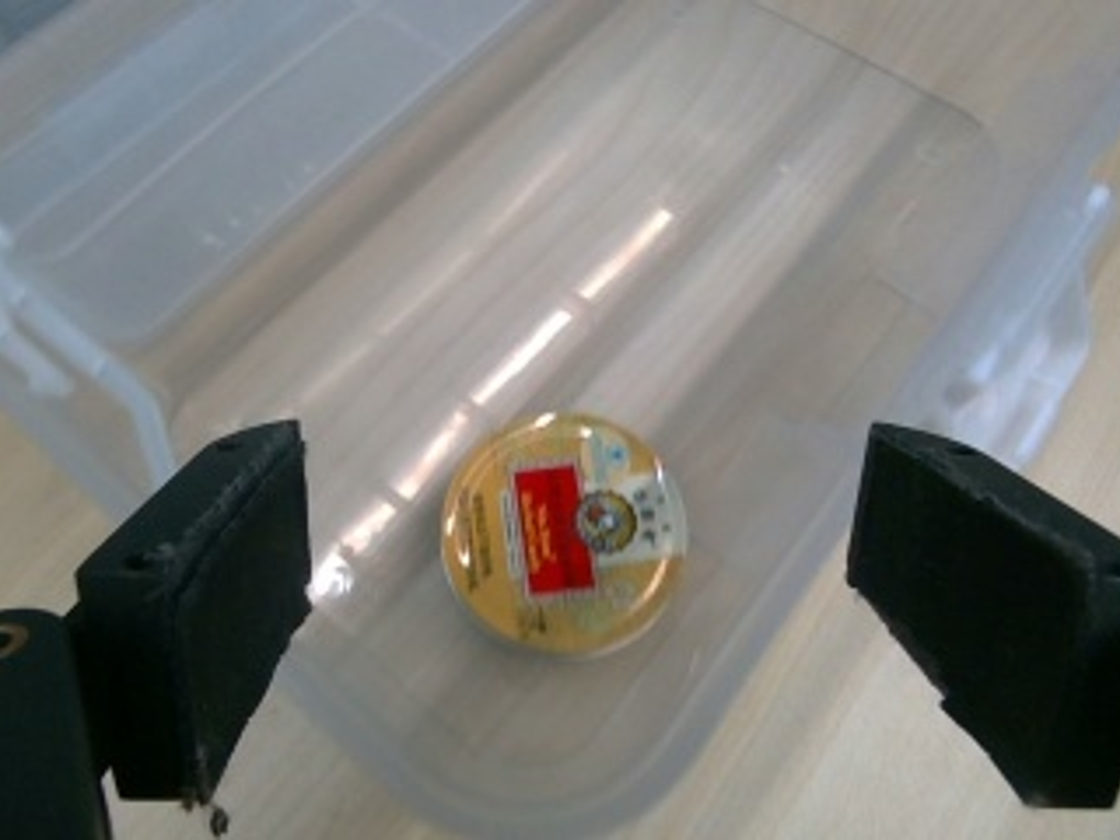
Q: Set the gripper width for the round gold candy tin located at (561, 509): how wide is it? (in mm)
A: It measures about 68 millimetres.
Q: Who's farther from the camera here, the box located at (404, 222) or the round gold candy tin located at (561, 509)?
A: That would be the box.
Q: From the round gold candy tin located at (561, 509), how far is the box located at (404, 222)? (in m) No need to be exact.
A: roughly 0.14 metres
